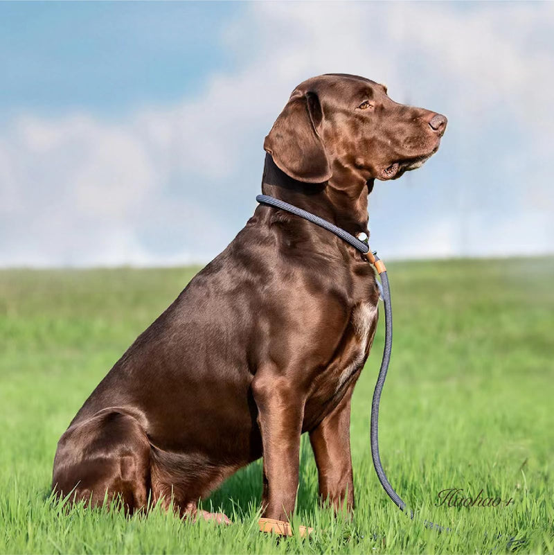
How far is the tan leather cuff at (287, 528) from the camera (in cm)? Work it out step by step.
Opposite edges: (258, 522), (311, 533)
Physical span ≈ 26.7 cm
Span in pixels = sqrt((311 - 258)^2 + (533 - 522)^2) = 54 px
Focal length ≈ 760 px
Distance from the camera = focal length * physical span / span in pixels = 760 * 26.7 / 54 = 375.8 cm
